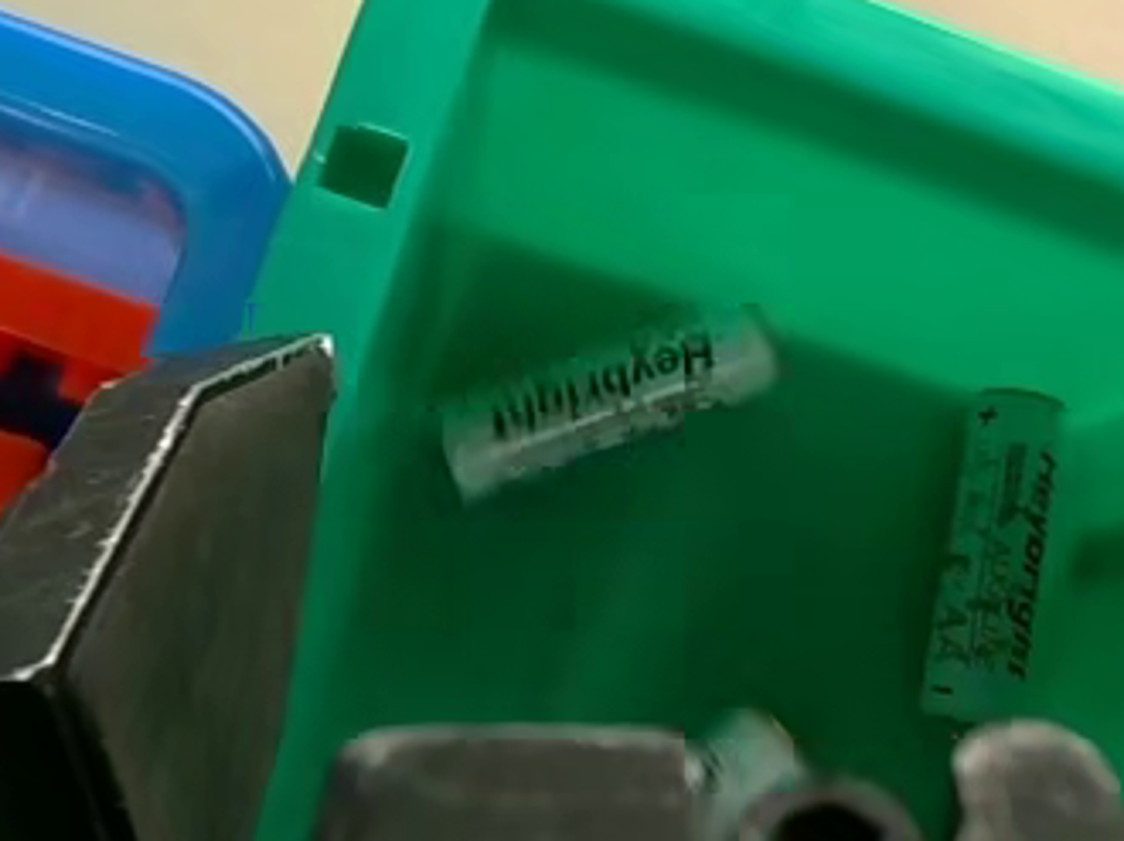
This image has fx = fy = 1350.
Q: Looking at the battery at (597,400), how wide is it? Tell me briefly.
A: The battery at (597,400) is roughly 0.014m across.
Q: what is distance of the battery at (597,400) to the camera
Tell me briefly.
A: The distance between the lens and the battery at (597,400) is 0.189m.
